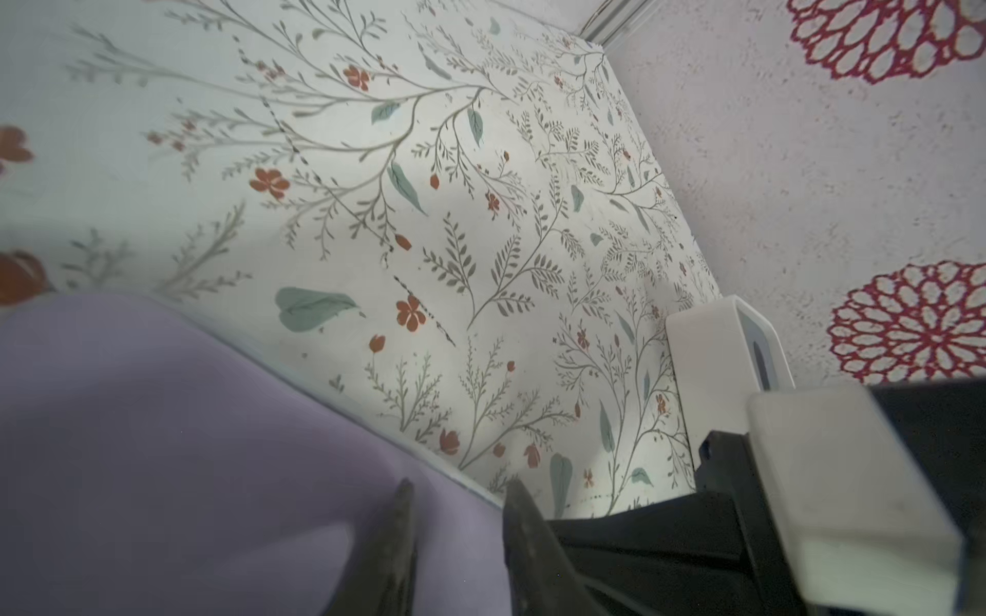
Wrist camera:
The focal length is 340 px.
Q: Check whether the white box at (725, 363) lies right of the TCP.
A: Yes
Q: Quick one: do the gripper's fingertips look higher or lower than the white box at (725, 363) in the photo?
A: The gripper's fingertips are lower in the photo.
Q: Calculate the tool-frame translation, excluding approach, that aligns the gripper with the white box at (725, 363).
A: Go 0.215 metres to the right and 0.083 metres down.
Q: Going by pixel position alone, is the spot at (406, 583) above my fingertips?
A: No.
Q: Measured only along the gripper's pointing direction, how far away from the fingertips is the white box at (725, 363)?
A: Roughly 0.174 metres ahead of the tips.
